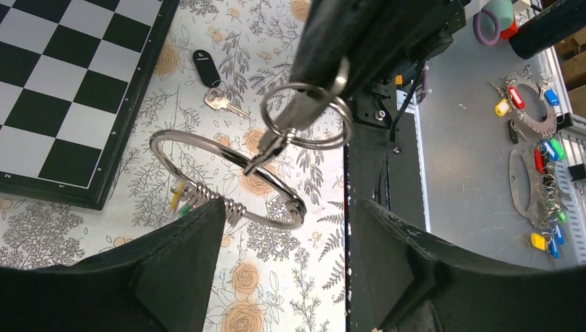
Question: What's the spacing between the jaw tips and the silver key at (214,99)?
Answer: Around 22.6 centimetres.

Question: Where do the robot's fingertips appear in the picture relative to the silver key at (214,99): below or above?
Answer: Below.

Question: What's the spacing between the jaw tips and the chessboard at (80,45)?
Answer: Around 27.0 centimetres.

